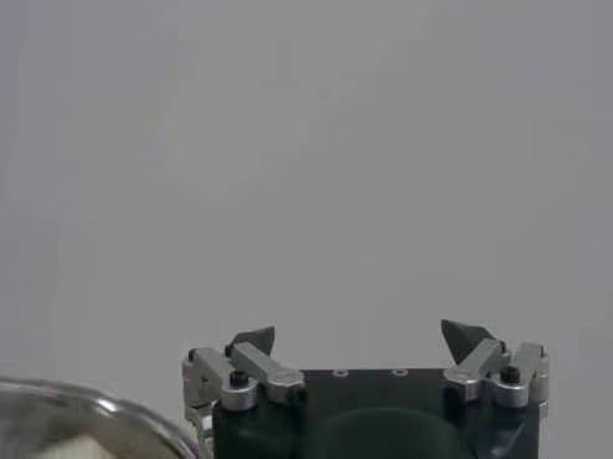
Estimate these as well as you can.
Q: Measured from the camera, is the surface at (x=498, y=152) farther than the surface at (x=162, y=55)?
A: No.
Q: Identify whichever of the surface at (x=186, y=243) and the surface at (x=574, y=64) lies farther from the camera.
A: surface at (x=186, y=243)
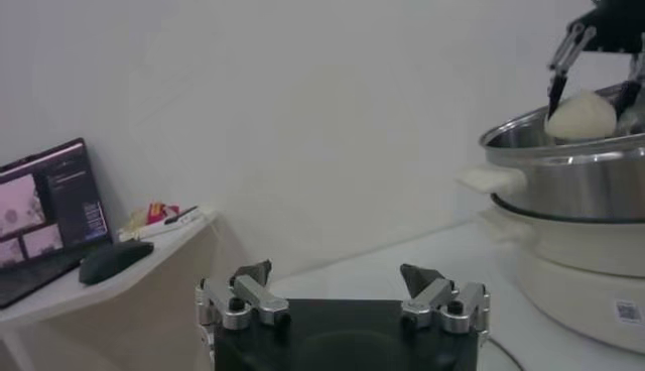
Q: Measured from the camera, is the surface at (x=411, y=258) farther than the surface at (x=135, y=176)?
A: No.
Q: Identify whichever of the surface at (x=160, y=285) and the surface at (x=326, y=50) lies farther from the camera.
A: surface at (x=160, y=285)
